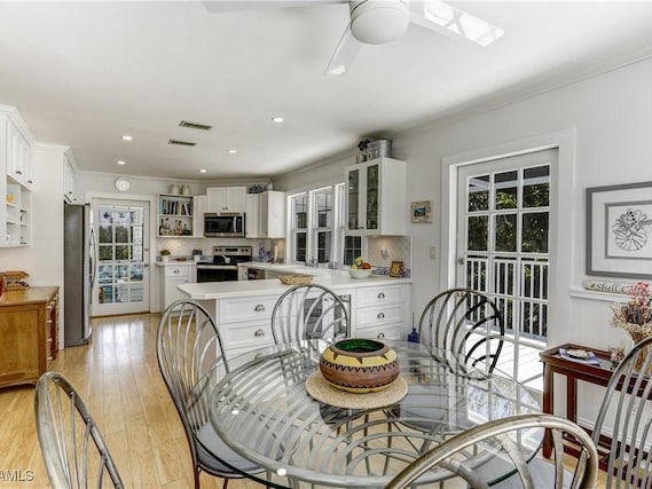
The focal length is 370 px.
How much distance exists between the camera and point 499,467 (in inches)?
48.2

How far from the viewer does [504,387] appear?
1.61m

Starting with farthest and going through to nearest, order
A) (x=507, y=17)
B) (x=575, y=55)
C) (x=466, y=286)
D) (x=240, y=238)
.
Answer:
1. (x=240, y=238)
2. (x=466, y=286)
3. (x=575, y=55)
4. (x=507, y=17)

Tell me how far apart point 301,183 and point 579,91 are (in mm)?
3791

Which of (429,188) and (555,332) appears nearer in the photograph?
(555,332)

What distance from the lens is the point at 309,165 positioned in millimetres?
5286

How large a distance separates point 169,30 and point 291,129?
5.96ft

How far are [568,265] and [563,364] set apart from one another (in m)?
0.66

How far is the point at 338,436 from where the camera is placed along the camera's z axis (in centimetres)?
120

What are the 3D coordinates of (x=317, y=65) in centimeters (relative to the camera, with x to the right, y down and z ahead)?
(-5, -113, 232)

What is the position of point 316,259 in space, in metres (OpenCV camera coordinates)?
(-0.13, 0.22, 5.31)

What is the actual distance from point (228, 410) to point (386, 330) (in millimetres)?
2486

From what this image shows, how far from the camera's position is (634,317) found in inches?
78.2

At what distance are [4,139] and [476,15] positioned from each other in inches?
142

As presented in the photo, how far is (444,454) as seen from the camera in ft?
2.08

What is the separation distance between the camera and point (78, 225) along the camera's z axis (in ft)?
14.2

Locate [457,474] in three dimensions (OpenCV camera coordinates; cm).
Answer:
(27, 47, 76)

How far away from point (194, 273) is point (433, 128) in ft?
15.3

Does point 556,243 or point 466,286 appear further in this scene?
point 466,286

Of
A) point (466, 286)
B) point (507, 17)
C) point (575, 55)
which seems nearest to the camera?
point (507, 17)

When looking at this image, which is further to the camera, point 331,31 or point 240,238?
point 240,238

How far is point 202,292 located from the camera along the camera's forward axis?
2677 mm

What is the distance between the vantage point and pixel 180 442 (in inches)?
93.0
